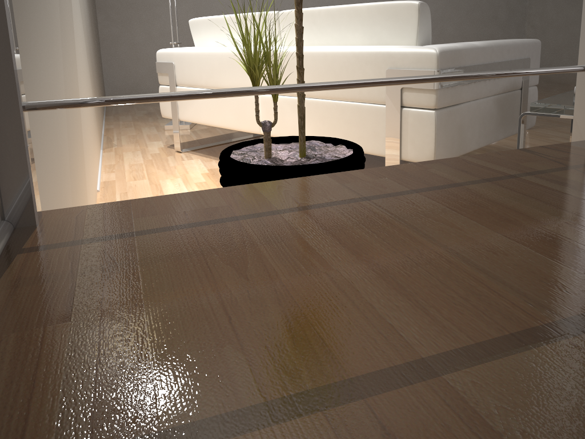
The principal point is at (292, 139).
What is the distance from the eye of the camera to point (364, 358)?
28 centimetres

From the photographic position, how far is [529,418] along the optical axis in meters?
0.23

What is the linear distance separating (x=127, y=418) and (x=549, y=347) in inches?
9.0

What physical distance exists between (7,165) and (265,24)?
807 millimetres

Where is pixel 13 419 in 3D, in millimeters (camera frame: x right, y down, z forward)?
(-134, 134, 240)

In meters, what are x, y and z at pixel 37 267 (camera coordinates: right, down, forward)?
(-0.20, 0.10, 0.40)

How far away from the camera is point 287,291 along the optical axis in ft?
1.16

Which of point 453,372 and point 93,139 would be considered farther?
point 93,139

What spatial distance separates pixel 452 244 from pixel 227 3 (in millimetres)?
5862

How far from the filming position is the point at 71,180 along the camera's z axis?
1.15 m

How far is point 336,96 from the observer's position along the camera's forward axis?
1925 mm

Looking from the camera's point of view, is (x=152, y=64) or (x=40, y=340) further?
(x=152, y=64)

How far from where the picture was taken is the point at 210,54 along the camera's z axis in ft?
8.07

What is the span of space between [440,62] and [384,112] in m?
0.27

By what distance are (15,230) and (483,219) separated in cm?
45

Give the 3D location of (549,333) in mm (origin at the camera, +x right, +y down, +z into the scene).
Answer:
(151, 114, 294)

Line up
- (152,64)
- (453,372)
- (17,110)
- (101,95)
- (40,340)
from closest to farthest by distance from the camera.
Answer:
(453,372) → (40,340) → (17,110) → (101,95) → (152,64)

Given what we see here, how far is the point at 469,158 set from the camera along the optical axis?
2.30 feet

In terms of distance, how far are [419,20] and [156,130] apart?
2294mm

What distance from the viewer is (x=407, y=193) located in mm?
556

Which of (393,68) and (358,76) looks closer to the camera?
(393,68)

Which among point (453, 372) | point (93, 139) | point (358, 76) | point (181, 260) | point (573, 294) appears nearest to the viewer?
point (453, 372)

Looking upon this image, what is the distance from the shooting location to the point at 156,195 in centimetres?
206
